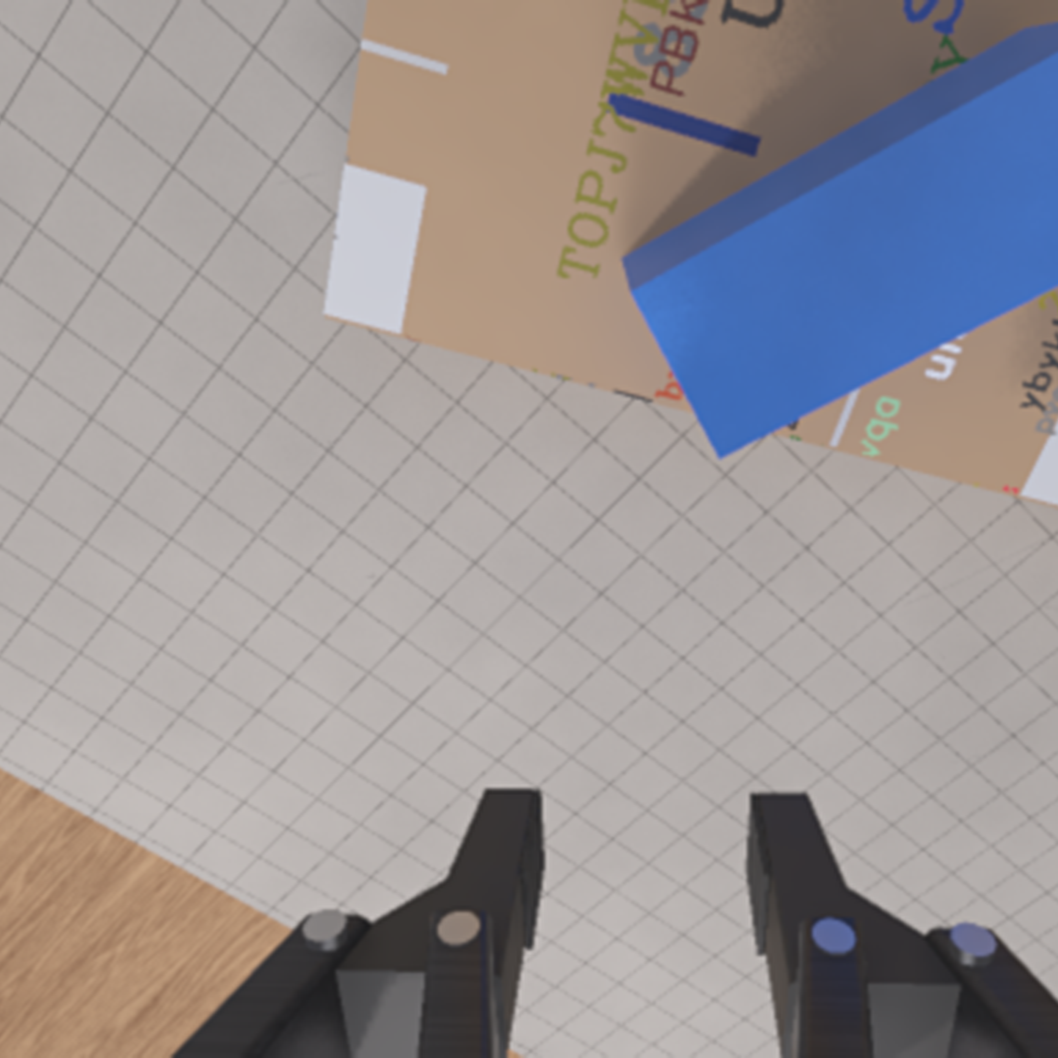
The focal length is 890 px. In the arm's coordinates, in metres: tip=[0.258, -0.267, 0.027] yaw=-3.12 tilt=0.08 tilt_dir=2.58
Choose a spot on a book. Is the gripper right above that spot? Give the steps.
Book: pixel (723, 95)
Going straight down, the gripper lands at: (618, 525)
Gap right in the picture ≈ 0.018 m
Gap up in the picture ≈ 0.095 m
Picture right, in the arm's axes = (cos(yaw), sin(yaw)) = (cos(-3.12), sin(-3.12)) = (-1.000, -0.022)
Picture up, in the arm's axes = (-sin(yaw), cos(yaw)) = (0.022, -1.000)
Move = gap right × picture right + gap up × picture up = 0.018 × (-1.000, -0.022) + 0.095 × (0.022, -1.000) = (-0.016, -0.095) m
Target = tip + move = (0.258, -0.267) + (-0.016, -0.095) = (0.242, -0.362) m
Distance to move = √((-0.016)² + (-0.095)²) = 0.096 m
Lined up (within 0.02 m)? 0.096 ≥ 0.02, so no
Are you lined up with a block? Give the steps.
Block: pixel (913, 227)
Going straight down, the gripper lands at: (618, 525)
Gap right in the picture ≈ 0.043 m
Gap up in the picture ≈ 0.077 m
Picture right, in the arm's axes = (cos(yaw), sin(yaw)) = (cos(-3.12), sin(-3.12)) = (-1.000, -0.022)
Picture up, in the arm's axes = (-sin(yaw), cos(yaw)) = (0.022, -1.000)
Move = gap right × picture right + gap up × picture up = 0.043 × (-1.000, -0.022) + 0.077 × (0.022, -1.000) = (-0.041, -0.078) m
Target = tip + move = (0.258, -0.267) + (-0.041, -0.078) = (0.217, -0.345) m
Distance to move = √((-0.041)² + (-0.078)²) = 0.088 m
Lined up (within 0.02 m)? 0.088 ≥ 0.02, so no
